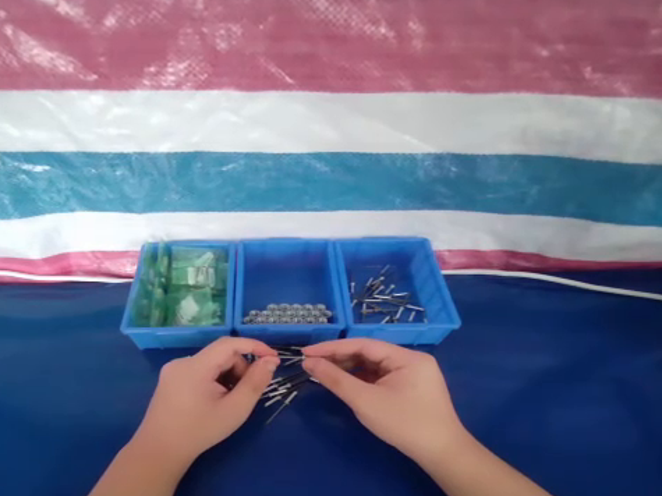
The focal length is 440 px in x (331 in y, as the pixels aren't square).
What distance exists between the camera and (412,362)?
298 millimetres

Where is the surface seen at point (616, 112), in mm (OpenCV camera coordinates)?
(202, -121, 404)

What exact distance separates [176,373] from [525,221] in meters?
0.392

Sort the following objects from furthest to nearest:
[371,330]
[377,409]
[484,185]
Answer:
[484,185] > [371,330] > [377,409]

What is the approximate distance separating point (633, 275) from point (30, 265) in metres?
0.658

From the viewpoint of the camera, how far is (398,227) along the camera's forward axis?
0.484 metres

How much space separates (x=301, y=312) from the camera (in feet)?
1.330

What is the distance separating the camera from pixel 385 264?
500 millimetres

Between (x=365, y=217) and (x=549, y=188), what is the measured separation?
15.9 cm

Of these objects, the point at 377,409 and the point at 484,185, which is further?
the point at 484,185

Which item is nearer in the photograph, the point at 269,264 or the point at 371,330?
the point at 371,330

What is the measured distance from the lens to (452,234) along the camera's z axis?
1.655 feet

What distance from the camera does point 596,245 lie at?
510mm

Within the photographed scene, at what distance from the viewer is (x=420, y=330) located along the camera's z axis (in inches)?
15.80

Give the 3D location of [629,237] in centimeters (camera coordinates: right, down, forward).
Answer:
(28.8, -0.6, 50.2)

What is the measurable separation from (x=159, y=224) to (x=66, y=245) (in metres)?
0.102

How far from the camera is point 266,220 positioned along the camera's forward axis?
45.2cm

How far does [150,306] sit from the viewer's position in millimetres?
393

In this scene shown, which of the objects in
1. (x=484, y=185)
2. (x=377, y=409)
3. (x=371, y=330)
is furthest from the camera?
(x=484, y=185)

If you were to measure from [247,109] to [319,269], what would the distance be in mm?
203

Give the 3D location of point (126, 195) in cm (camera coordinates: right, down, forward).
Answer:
(-18.6, -6.4, 40.6)

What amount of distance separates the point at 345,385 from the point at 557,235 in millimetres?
325
